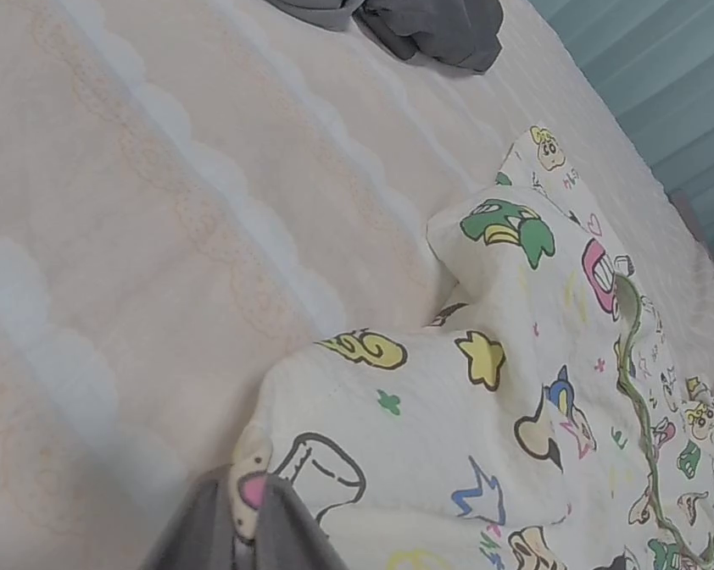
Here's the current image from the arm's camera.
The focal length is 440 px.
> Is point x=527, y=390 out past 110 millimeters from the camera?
Yes.
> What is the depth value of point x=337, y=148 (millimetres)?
Approx. 191 millimeters.
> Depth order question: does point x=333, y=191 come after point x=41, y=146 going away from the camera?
Yes.
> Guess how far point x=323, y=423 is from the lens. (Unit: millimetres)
Approx. 106 millimeters.
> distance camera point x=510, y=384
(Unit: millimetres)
Approx. 149 millimeters.
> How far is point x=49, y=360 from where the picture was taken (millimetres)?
Approx. 85 millimeters.
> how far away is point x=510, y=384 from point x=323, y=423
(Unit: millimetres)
Approx. 73 millimeters.
